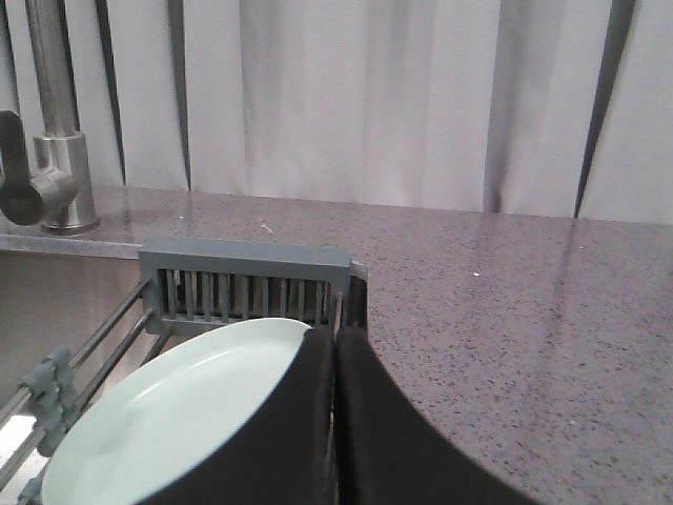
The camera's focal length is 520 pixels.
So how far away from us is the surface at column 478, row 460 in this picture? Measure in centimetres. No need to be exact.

26 cm

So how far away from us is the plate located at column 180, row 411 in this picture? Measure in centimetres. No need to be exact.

35 cm

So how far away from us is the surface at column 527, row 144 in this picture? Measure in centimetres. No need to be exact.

55 cm

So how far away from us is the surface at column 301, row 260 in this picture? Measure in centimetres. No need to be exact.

42 cm

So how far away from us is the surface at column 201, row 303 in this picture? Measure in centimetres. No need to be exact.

44 cm

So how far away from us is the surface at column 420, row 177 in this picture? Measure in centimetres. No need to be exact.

58 cm

